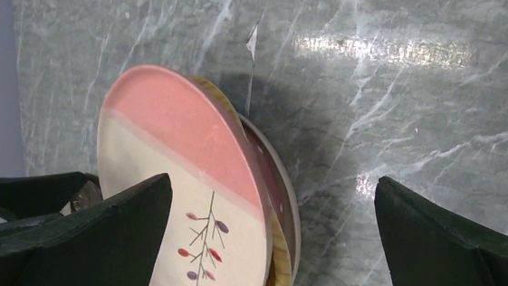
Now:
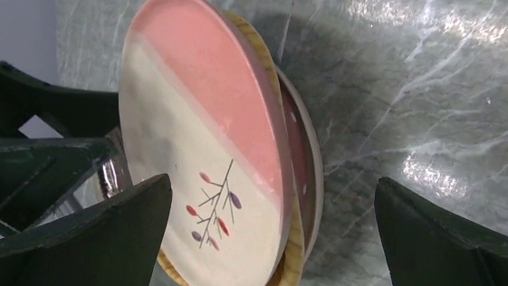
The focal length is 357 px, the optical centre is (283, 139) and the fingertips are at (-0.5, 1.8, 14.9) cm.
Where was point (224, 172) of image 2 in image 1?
[208, 205]
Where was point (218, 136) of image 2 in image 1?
[198, 175]
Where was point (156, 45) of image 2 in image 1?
[130, 115]
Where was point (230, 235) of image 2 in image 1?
[223, 261]
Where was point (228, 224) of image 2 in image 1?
[219, 250]
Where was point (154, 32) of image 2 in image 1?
[127, 104]
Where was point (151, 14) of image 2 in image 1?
[123, 89]
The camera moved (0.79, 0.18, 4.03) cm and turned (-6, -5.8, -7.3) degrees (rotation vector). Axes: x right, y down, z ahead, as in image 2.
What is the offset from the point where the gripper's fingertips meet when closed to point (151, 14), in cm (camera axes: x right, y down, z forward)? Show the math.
In image 1: (123, 89)
Lens distortion: small
Corrected for the turn = (123, 89) rotated by (6, 5.8, 7.3) degrees = (171, 35)
Disparity in y = 35 − 14 = 21 px
Pixels from centre = 35 − 139 = -104 px
Depth = (focal length × move down − pixels from centre × move ahead) ÷ disparity = (357 × 0.18 − (-104) × 4.03) ÷ 21 = (64.26 − (-419.12)) ÷ 21 = 483.38 ÷ 21 = 23.0 cm
Right of the camera = (x − centre x) × depth ÷ focal length = (151 − 283) × 23.0 ÷ 357 = -8.5 cm
Down from the camera = (y − centre y) × depth ÷ focal length = (14 − 139) × 23.0 ÷ 357 = -8.1 cm
Offset = (right, down, depth) − fingertips = (-8.5, -8.1, 23.0) − (-0.5, 1.8, 14.9) = (-8.0, -9.9, 8.1) cm
Between the fingers? no
